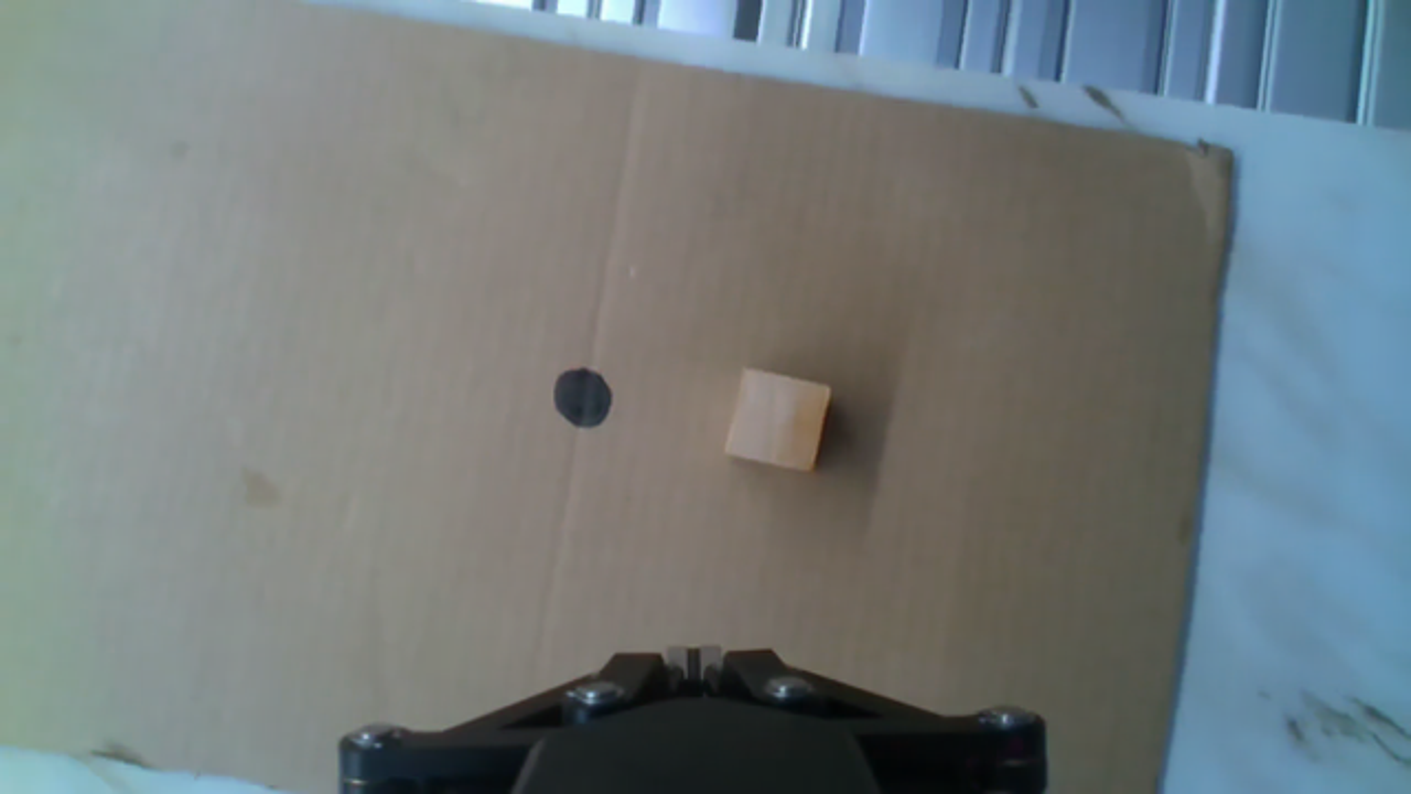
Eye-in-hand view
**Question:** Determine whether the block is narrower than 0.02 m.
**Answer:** Nope.

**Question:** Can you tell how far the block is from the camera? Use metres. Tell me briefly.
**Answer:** Close to 0.351 m.

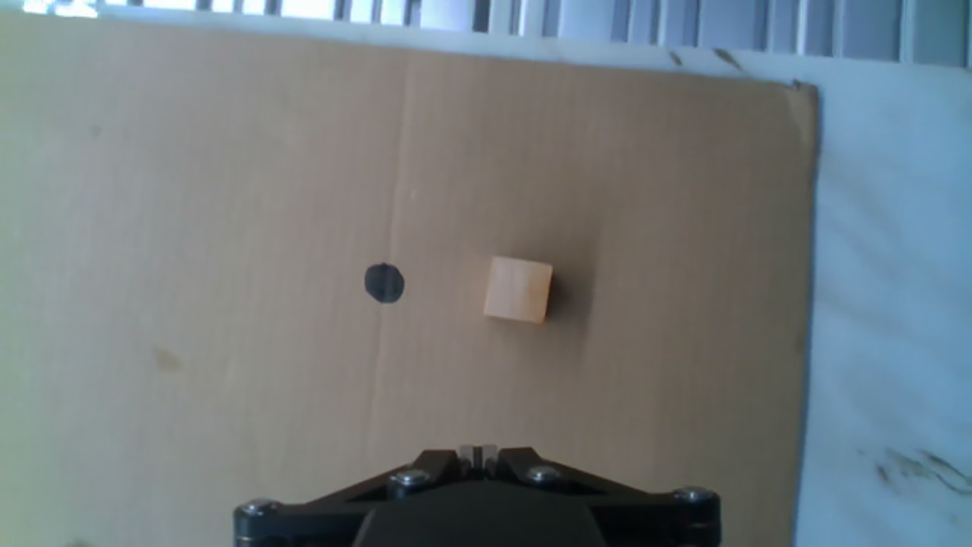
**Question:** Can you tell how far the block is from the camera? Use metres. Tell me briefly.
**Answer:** Close to 0.339 m.

